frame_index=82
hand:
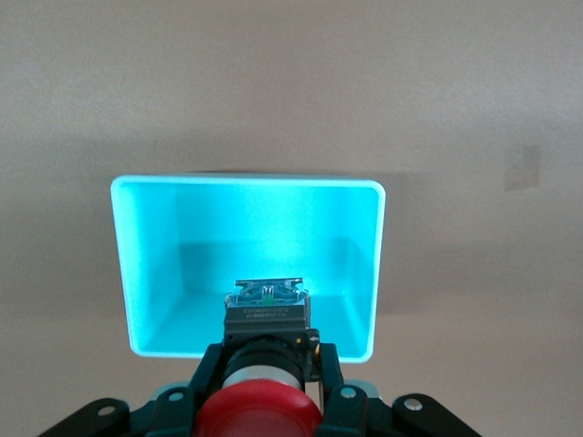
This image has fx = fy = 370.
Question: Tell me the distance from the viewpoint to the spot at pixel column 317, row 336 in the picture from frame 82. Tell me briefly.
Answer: Roughly 5.8 inches.

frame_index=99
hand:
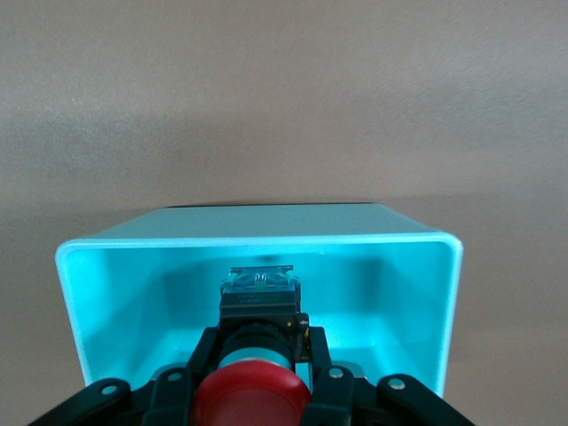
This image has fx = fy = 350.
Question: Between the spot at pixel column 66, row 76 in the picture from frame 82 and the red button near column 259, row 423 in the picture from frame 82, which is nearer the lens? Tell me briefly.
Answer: The red button near column 259, row 423 in the picture from frame 82.

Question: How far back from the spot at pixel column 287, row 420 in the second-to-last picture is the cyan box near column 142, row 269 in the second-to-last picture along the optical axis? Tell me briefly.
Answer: 4.9 inches farther.

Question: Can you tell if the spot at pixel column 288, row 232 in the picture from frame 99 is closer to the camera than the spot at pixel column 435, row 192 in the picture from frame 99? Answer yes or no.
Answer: Yes

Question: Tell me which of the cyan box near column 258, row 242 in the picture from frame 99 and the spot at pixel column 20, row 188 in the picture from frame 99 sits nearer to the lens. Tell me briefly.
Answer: The cyan box near column 258, row 242 in the picture from frame 99 sits closer.

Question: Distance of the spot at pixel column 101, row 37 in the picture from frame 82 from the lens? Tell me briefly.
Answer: Estimated at 9.6 inches.

